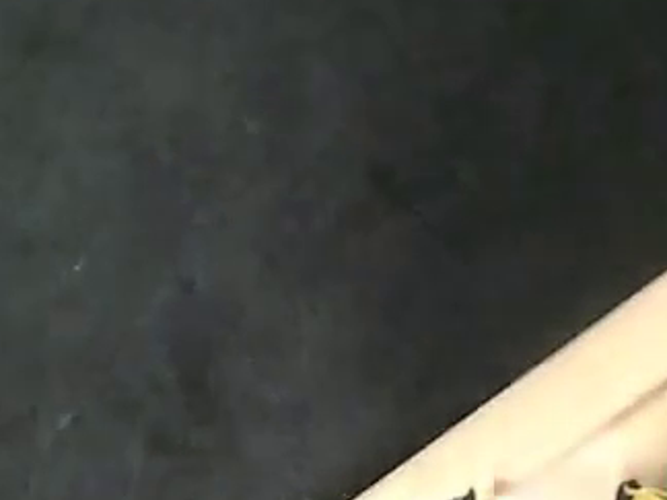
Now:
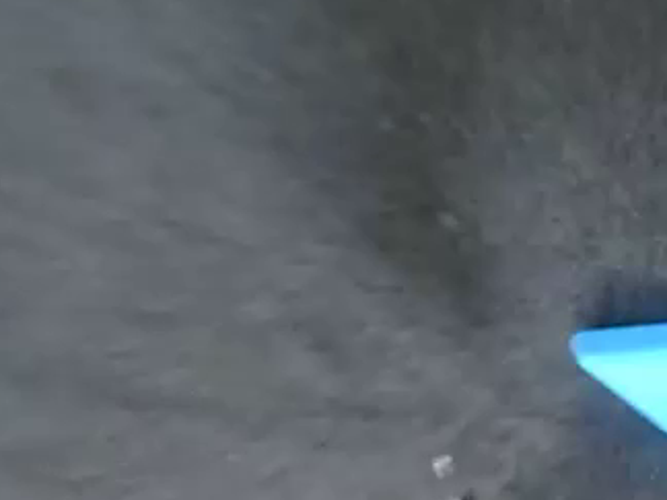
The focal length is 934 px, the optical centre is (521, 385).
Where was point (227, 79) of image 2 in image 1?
out of view
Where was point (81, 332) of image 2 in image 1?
out of view
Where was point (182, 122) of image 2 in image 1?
out of view
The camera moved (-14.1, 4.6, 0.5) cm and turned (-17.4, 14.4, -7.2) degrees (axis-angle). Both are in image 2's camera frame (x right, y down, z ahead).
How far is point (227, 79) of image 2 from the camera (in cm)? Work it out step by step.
In image 1: out of view, so can't triangulate
Estimated depth ≈ 12.1 cm
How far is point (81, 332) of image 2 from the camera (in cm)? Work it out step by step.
In image 1: out of view, so can't triangulate
Estimated depth ≈ 13.9 cm
